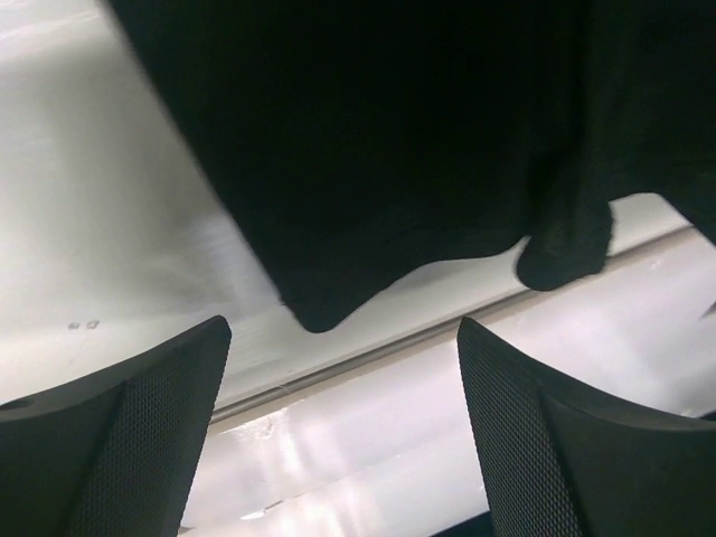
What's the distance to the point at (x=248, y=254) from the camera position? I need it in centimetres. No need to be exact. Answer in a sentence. Along the camera's viewing axis, the point at (x=248, y=254) is 14 centimetres out.
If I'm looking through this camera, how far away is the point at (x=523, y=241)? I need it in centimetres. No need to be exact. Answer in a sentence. The distance between the lens and the point at (x=523, y=241) is 14 centimetres.
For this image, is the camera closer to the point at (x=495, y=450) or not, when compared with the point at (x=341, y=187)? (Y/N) Y
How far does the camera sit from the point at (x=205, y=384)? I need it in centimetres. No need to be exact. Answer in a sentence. In this image, the depth of the point at (x=205, y=384) is roughly 13 centimetres.
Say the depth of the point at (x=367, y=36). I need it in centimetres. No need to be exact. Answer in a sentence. In camera coordinates, the point at (x=367, y=36) has a depth of 10 centimetres.
